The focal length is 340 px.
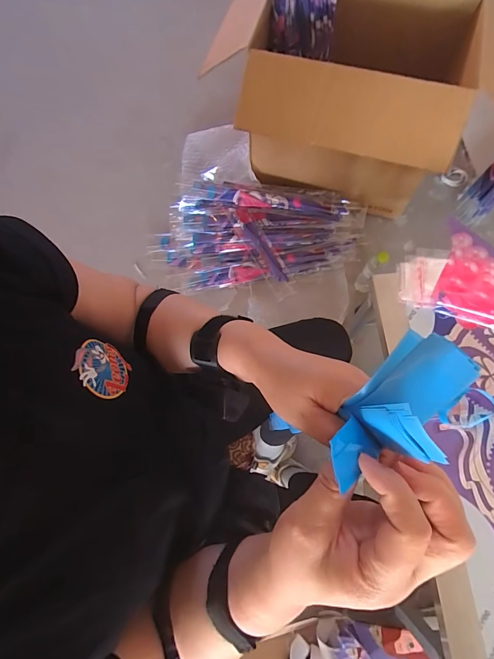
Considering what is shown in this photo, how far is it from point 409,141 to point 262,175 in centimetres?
54.0

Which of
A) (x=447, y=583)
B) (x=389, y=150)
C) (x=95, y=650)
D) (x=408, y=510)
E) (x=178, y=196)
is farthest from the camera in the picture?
(x=178, y=196)

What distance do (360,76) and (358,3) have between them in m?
0.469

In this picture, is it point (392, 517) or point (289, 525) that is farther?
point (289, 525)

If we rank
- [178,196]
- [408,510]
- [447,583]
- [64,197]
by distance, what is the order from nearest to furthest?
1. [408,510]
2. [447,583]
3. [178,196]
4. [64,197]

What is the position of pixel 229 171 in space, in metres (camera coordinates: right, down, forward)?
(-0.067, -0.606, 1.308)

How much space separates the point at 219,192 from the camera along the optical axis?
4.123ft

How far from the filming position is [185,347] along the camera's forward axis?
35.3cm

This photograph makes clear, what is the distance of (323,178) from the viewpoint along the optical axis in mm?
1202

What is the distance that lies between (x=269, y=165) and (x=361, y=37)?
0.526 meters

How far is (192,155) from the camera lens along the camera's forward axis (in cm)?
141.6

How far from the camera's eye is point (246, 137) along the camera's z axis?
4.547 feet

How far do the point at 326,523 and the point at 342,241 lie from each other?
1.160 metres

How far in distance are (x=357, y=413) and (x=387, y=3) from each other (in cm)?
142.8

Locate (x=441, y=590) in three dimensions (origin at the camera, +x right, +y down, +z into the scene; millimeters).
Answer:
(353, 474, 619)

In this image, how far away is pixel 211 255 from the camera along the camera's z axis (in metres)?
1.247

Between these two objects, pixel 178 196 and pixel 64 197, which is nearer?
pixel 178 196

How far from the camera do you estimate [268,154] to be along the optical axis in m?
1.166

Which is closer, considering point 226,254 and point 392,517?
point 392,517

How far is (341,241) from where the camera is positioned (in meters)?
1.234

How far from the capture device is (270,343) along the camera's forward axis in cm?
28.8

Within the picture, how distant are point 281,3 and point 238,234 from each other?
66.2 cm

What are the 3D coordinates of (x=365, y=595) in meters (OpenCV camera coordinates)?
(0.063, 0.141, 0.181)
